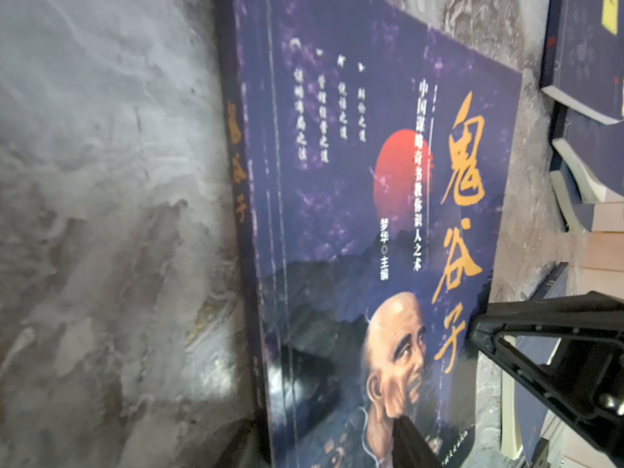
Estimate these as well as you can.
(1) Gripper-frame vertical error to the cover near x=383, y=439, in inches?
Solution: 1.3 down
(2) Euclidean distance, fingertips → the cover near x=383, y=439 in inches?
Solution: 1.8
